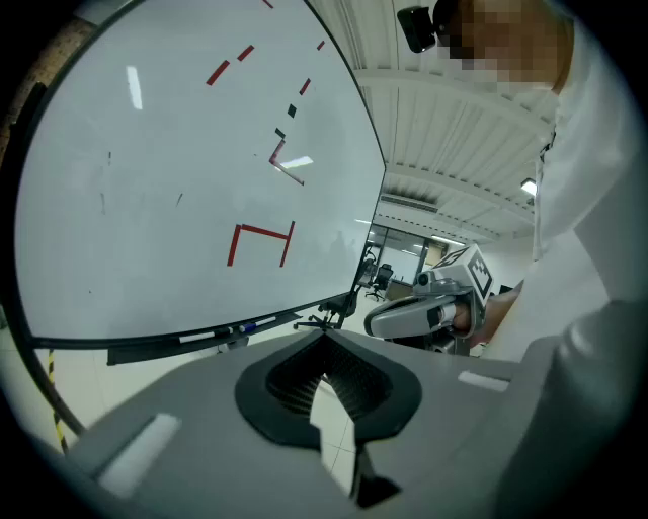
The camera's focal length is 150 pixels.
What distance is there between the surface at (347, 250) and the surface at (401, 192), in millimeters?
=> 3586mm
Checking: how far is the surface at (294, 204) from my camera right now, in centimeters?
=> 36.4cm
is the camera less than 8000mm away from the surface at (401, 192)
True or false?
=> true
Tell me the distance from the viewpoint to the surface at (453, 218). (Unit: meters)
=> 3.530m
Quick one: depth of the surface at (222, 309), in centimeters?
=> 27.0cm
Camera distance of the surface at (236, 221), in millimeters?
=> 254mm
